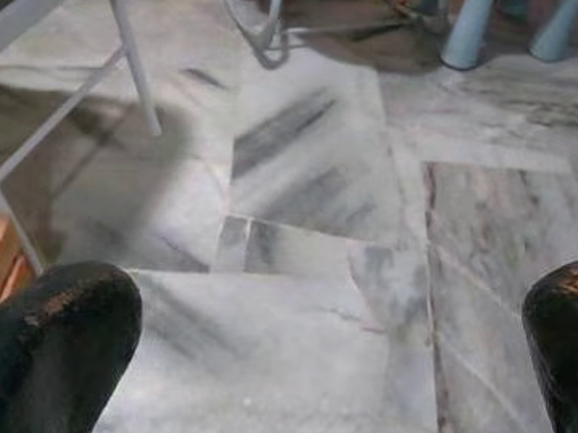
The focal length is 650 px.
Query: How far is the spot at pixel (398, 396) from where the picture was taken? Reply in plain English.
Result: Somewhere near 934 millimetres.
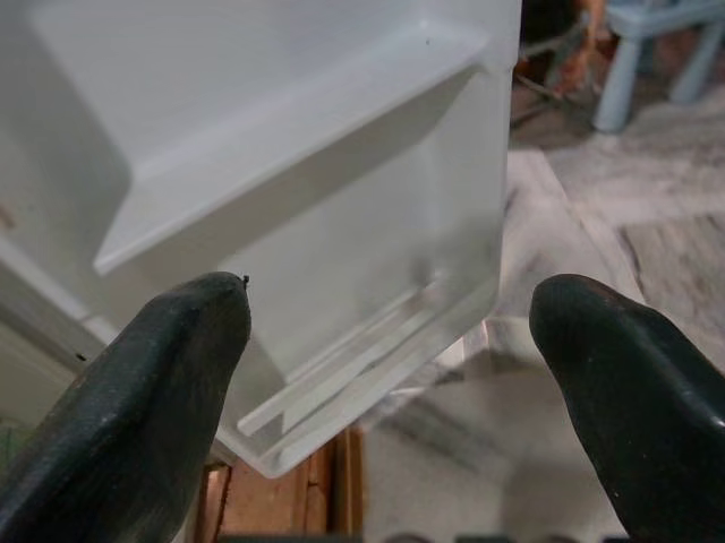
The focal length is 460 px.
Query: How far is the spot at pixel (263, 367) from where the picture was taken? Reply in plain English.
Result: Somewhere near 499 millimetres.
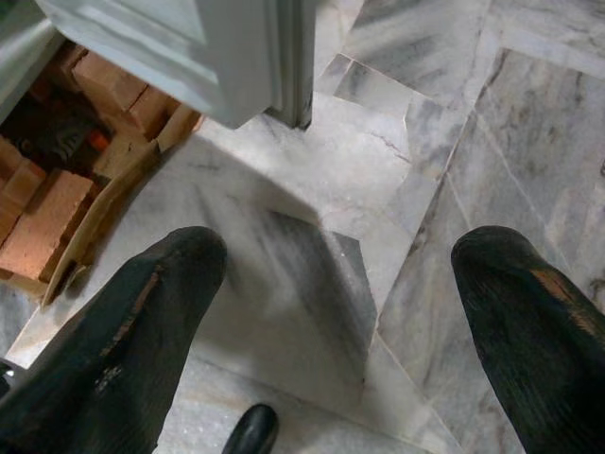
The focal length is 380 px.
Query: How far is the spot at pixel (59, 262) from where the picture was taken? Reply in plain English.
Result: Somewhere near 681 millimetres.
